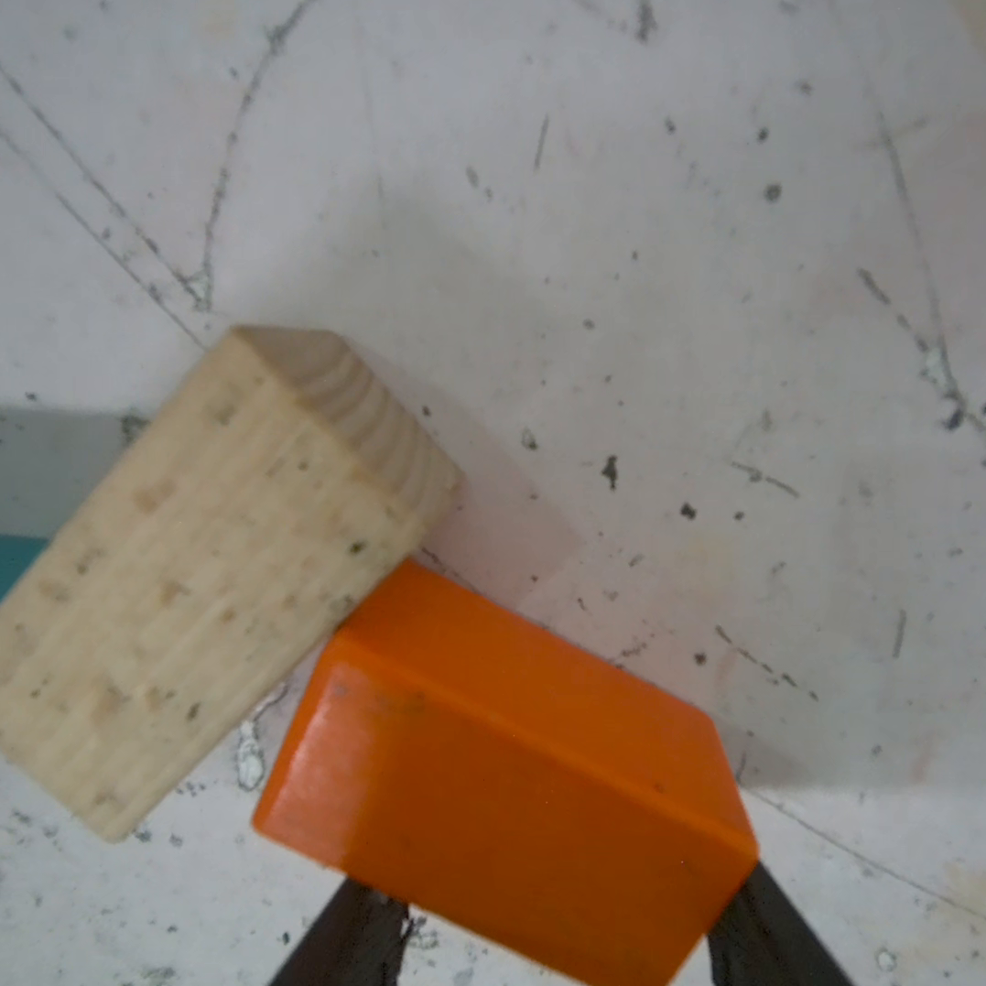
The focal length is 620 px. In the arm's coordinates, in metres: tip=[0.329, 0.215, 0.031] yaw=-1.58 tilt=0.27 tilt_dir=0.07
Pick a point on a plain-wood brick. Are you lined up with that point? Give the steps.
Plain-wood brick: pixel (191, 589)
Going straight down, the gripper lands at: (551, 873)
Offset right in the image ≈ -0.041 m
Offset up in the image ≈ 0.047 m
Image right, in the arm's axes = (cos(yaw), sin(yaw)) = (cos(-1.58), sin(-1.58)) = (-0.009, -1.000)
Image up, in the arm's axes = (-sin(yaw), cos(yaw)) = (1.000, -0.009)
Move = offset right × image right + offset up × image up = -0.041 × (-0.009, -1.000) + 0.047 × (1.000, -0.009) = (0.047, 0.041) m
New position = tip + move = (0.329, 0.215) + (0.047, 0.041) = (0.376, 0.256) m
Length of the move = √(0.047² + 0.041²) = 0.062 m
Lined up (within 0.02 m)? 0.062 ≥ 0.02, so no
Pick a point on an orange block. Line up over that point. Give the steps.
Orange block: pixel (505, 770)
Going straight down, the gripper lands at: (551, 873)
Offset right in the image ≈ -0.005 m
Offset up in the image ≈ 0.025 m
Image right, in the arm's axes = (cos(yaw), sin(yaw)) = (cos(-1.58), sin(-1.58)) = (-0.009, -1.000)
Image up, in the arm's axes = (-sin(yaw), cos(yaw)) = (1.000, -0.009)
Move = offset right × image right + offset up × image up = -0.005 × (-0.009, -1.000) + 0.025 × (1.000, -0.009) = (0.025, 0.005) m
New position = tip + move = (0.329, 0.215) + (0.025, 0.005) = (0.354, 0.220) m
Length of the move = √(0.025² + 0.005²) = 0.025 m
Lined up to begin with (within 0.02 m)? 0.025 ≥ 0.02, so no
